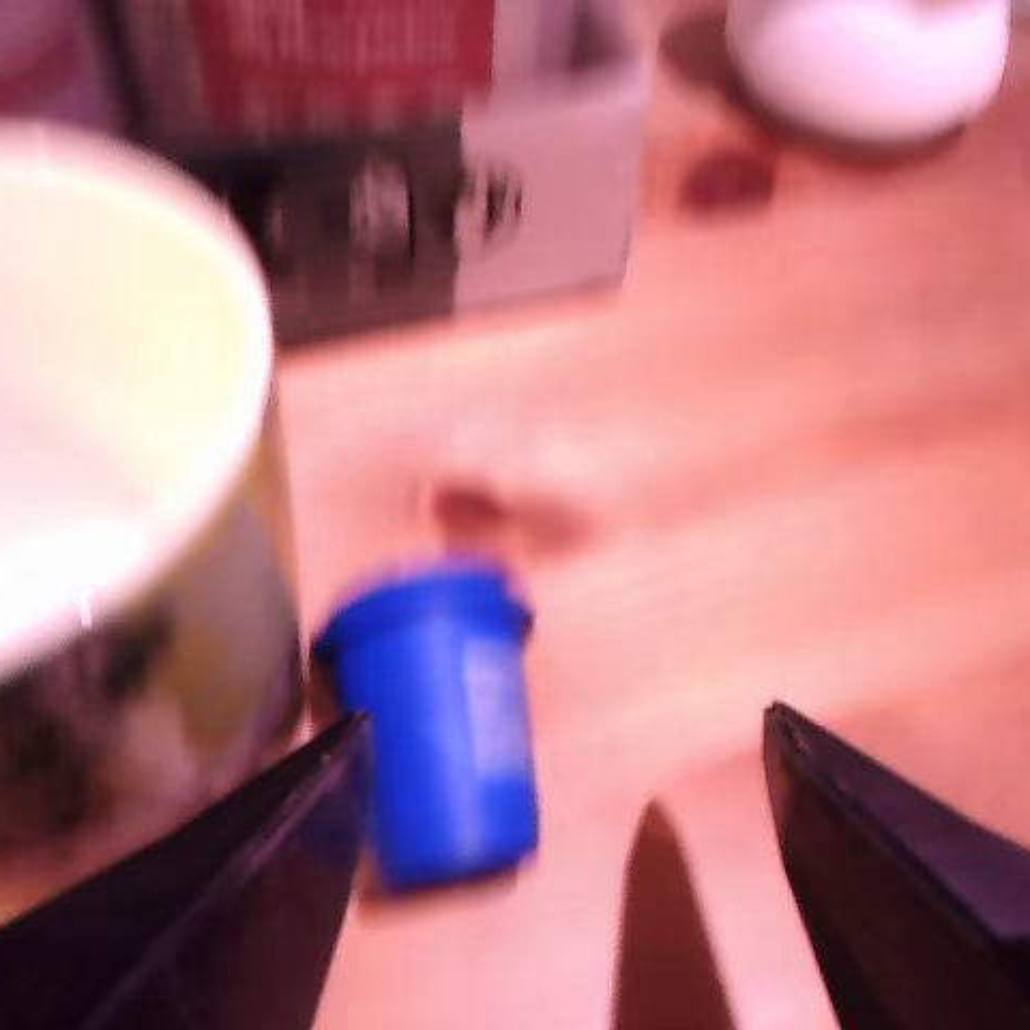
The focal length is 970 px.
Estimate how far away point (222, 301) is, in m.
0.118
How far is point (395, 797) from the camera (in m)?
0.137
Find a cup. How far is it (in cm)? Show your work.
Position in the image: (421, 655)
Edge pixels: (405, 576), (493, 872)
Size in the image = sqrt((493 - 405)**2 + (872 - 576)**2) = 309 px
Physical size ~ 4.3 cm
Depth = focal length * physical size / size in the image = 970 * 4.3 / 309 = 13.5 cm
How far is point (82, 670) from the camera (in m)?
0.092
